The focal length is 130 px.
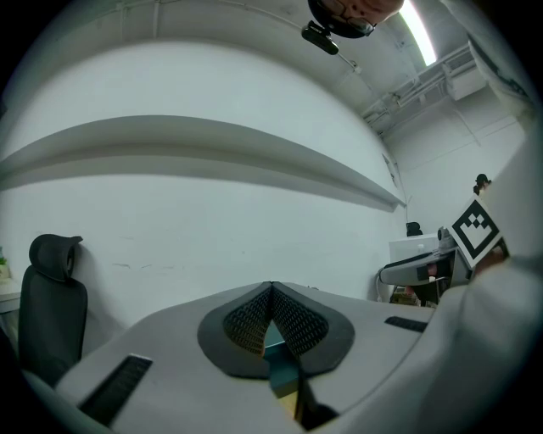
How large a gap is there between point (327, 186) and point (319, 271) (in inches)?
21.71

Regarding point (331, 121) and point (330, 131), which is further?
point (331, 121)

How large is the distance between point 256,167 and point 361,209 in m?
0.97

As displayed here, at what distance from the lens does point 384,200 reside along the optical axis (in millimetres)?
1401

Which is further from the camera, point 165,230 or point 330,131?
point 330,131

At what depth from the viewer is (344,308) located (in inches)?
2.44

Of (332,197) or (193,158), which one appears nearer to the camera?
(193,158)

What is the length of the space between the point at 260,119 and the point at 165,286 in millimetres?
741

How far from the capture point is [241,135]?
46.0 centimetres

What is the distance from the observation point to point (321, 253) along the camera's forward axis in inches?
26.11

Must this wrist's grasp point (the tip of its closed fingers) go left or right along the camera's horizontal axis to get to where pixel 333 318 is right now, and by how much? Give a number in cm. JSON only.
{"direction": "right", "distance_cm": 2.6}

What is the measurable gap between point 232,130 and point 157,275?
0.60 meters

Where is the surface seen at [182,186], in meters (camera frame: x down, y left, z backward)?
(-0.124, 0.344, -0.436)

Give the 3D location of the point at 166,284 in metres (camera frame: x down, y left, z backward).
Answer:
(0.229, 0.361, -0.344)

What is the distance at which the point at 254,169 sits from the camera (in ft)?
1.94

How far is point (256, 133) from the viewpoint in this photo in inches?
18.05

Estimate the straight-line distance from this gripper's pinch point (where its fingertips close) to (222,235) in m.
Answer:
0.41

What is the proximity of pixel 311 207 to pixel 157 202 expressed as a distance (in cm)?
72.7

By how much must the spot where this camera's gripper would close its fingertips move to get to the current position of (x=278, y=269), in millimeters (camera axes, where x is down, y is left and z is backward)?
(167, -26, -426)

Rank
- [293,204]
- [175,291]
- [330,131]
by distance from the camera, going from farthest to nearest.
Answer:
[330,131] → [293,204] → [175,291]

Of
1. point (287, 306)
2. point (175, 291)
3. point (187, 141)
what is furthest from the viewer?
point (187, 141)

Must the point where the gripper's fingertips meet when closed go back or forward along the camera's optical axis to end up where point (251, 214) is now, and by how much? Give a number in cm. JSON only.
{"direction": "forward", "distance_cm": 42.8}

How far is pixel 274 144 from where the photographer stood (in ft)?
1.74

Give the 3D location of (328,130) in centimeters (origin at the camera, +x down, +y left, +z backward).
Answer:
(-58.6, -38.5, -71.3)

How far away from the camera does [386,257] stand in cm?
110.5

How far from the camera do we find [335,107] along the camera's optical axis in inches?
39.68

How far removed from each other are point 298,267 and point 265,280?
6.88 inches
